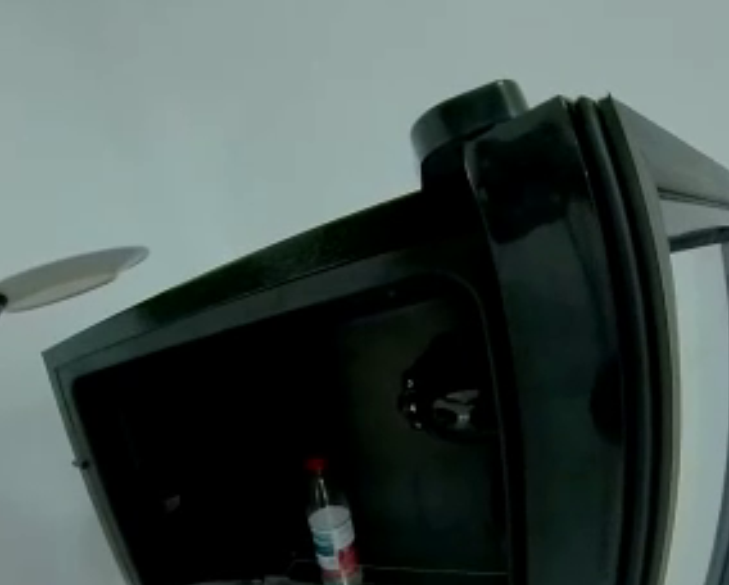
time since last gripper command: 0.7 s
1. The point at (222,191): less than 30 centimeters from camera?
no
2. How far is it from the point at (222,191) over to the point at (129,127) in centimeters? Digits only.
29.9
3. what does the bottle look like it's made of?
it looks like clear plastic.
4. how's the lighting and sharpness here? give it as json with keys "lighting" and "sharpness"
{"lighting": "dim, with very dark shadows inside the compartment", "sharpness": "a bit soft"}
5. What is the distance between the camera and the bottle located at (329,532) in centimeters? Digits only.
46.3
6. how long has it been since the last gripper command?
0.7 s
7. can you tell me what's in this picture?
a tilted view of an open, dark box-like compartment with a red-capped bottle inside, set against a plain pale grey background.
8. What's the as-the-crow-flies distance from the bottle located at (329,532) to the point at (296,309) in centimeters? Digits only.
42.3
